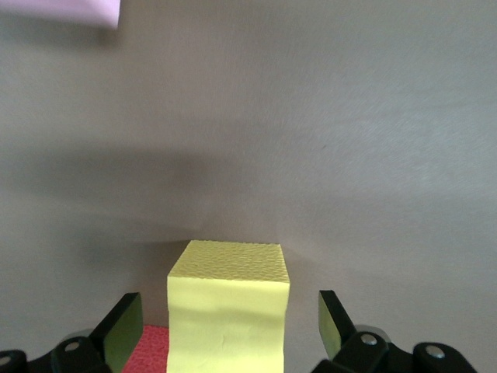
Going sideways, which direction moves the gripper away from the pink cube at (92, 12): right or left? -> right
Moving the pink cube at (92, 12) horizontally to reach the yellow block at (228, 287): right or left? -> right
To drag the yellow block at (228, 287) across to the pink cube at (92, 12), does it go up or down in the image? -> up
